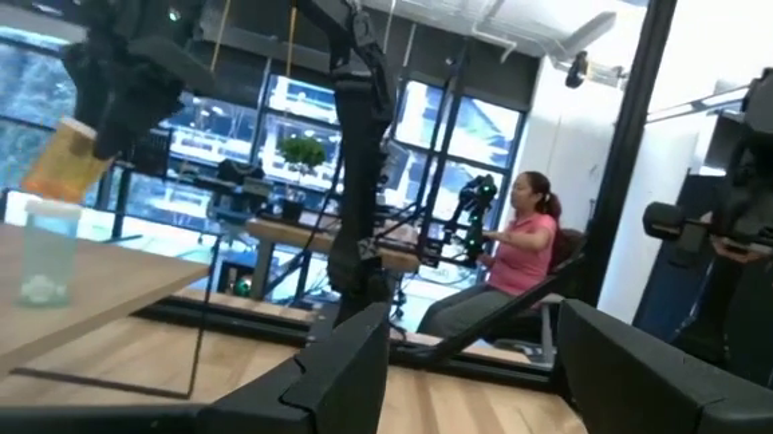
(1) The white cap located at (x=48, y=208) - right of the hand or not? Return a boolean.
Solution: false
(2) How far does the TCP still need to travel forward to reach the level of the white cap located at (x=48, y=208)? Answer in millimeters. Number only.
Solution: 151
